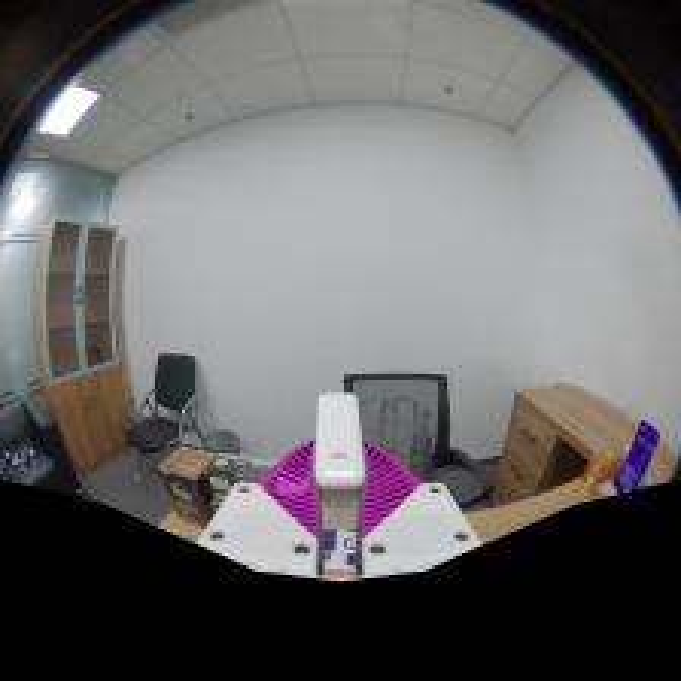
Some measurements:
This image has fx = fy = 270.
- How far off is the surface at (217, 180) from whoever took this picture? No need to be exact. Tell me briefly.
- About 1.4 m.
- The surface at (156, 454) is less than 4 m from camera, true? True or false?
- True.
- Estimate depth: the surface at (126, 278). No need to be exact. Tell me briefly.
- I'd say 1.6 m.
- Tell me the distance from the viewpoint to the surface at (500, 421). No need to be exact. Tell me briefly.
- About 1.5 m.
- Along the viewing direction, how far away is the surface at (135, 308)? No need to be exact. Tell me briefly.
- The surface at (135, 308) sits about 1.6 m away.
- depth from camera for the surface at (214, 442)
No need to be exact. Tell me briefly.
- 1.5 m from the camera.
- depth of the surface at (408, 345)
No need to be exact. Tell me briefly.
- It's 1.5 m away.
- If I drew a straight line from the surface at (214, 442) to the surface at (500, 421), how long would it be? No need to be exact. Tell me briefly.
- Just about 1.9 m.
